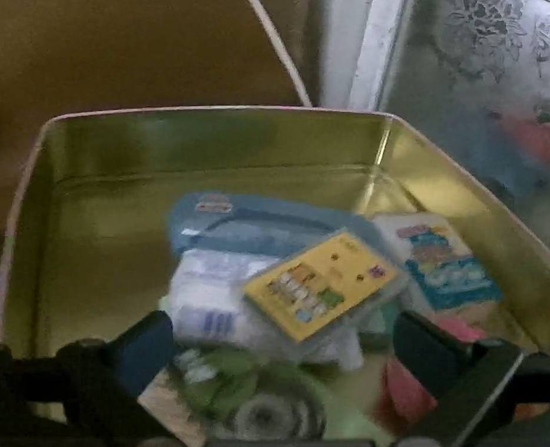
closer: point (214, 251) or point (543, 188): point (214, 251)
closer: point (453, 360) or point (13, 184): point (453, 360)
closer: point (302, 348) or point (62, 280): point (302, 348)
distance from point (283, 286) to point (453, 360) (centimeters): 13
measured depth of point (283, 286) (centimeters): 23
